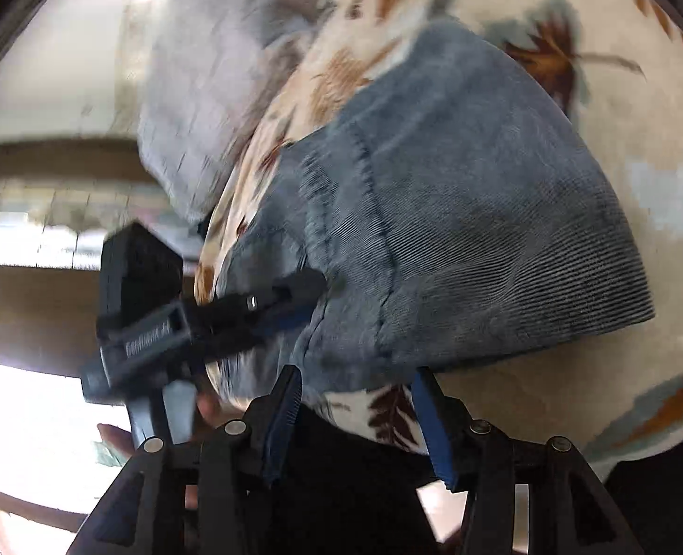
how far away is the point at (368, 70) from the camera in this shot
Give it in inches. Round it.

9 inches

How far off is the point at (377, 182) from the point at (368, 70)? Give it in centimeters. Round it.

15 centimeters

